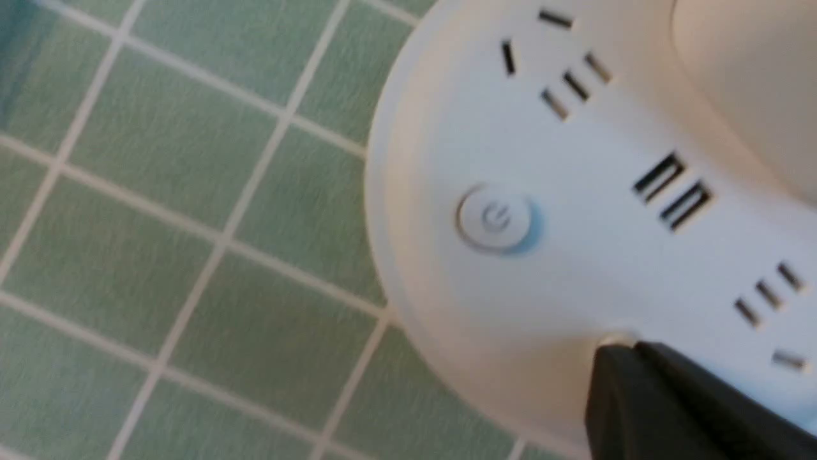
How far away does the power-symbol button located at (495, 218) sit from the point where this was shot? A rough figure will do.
5 inches.

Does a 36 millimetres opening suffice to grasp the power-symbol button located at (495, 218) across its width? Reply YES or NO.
YES.

